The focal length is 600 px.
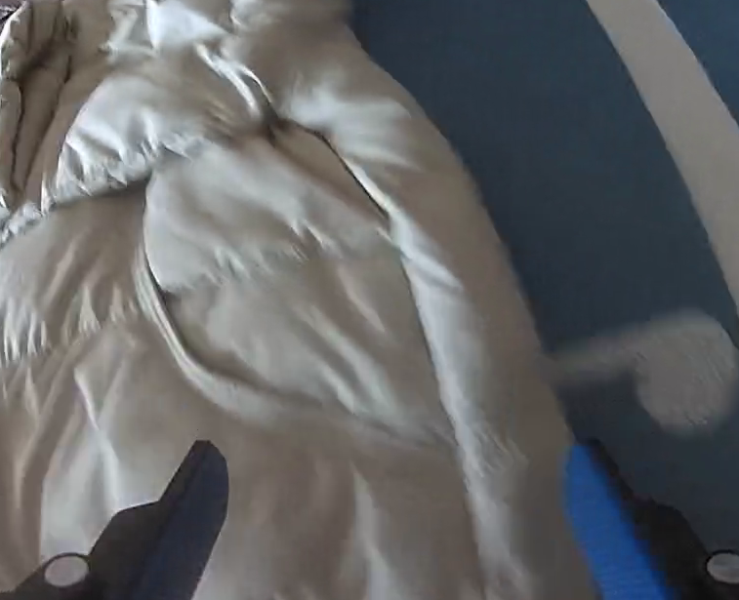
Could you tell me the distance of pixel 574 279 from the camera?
0.564 feet

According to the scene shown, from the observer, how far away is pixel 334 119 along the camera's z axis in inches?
7.63

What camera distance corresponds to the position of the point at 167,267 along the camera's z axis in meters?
0.20

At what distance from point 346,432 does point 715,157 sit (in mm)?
143

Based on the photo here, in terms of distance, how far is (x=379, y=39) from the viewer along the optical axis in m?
0.24

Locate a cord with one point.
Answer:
(688,377)

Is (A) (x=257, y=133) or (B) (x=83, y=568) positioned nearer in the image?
(B) (x=83, y=568)

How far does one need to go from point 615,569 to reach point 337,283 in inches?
4.21

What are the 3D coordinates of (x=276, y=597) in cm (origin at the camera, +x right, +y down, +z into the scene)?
(-2.3, 7.2, 13.1)

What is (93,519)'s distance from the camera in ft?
0.54

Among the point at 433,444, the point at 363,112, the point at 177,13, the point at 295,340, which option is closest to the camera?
the point at 433,444

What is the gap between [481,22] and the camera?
0.23 metres

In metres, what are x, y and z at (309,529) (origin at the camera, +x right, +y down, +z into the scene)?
(-0.015, 0.055, 0.136)

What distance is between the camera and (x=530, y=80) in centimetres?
20.5

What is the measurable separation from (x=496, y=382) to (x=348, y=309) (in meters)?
0.04

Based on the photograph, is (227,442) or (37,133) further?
(37,133)

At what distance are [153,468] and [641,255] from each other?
0.16 metres

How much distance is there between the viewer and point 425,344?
150 mm
